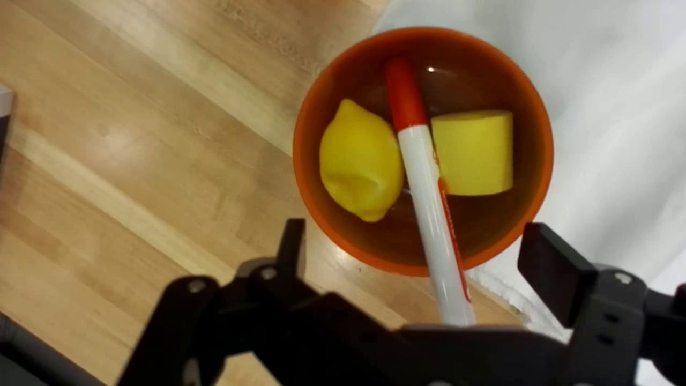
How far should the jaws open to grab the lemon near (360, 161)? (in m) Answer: That'd be about 0.047 metres.
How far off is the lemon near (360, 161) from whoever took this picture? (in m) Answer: Approximately 0.194 metres.
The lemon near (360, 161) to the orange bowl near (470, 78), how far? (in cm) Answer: About 7.4 centimetres apart.
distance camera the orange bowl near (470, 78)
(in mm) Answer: Estimated at 206 millimetres.
